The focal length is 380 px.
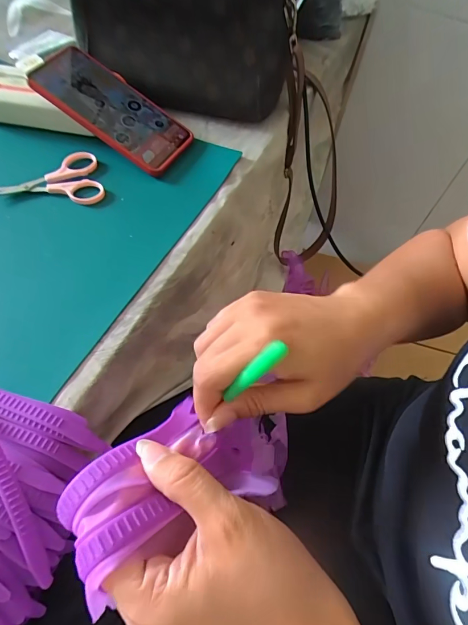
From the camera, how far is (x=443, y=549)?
0.215m

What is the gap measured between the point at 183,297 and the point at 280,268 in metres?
0.412

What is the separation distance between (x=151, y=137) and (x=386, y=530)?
0.442 metres

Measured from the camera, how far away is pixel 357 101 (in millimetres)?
741

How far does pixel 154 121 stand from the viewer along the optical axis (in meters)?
0.421

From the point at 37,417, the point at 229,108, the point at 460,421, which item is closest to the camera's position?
the point at 460,421

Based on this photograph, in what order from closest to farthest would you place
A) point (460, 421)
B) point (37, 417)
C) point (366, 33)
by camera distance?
1. point (460, 421)
2. point (37, 417)
3. point (366, 33)

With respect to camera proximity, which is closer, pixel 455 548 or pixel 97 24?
pixel 455 548

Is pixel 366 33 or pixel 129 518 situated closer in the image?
pixel 129 518

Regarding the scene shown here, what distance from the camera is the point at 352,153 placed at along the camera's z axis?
0.825m

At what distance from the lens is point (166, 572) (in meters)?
0.171

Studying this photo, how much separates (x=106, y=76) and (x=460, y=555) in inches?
20.18

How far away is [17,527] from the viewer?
0.237 metres

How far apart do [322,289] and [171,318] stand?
0.632 meters

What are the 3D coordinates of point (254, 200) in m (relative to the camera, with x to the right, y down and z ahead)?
(0.024, -0.131, 0.447)

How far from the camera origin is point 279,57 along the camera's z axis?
1.405ft

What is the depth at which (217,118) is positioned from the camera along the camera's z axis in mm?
465

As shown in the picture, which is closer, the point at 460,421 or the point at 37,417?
the point at 460,421

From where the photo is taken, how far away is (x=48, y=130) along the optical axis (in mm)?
434

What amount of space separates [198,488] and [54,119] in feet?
1.361

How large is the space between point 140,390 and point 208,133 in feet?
1.001

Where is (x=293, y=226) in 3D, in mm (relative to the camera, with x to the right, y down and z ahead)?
(126, -181, 807)

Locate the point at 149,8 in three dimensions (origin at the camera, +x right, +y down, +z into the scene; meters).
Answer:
(-0.085, -0.305, 0.383)
